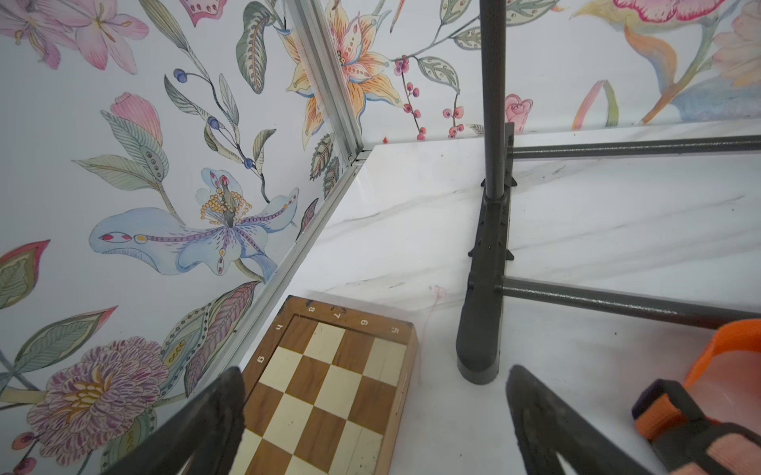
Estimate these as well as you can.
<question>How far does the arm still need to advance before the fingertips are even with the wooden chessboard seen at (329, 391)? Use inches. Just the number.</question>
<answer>2.0</answer>
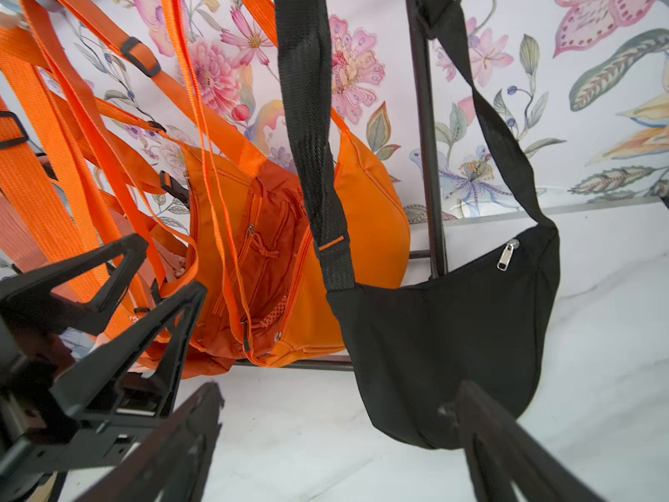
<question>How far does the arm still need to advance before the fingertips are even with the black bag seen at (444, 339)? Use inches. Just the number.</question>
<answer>6.9</answer>
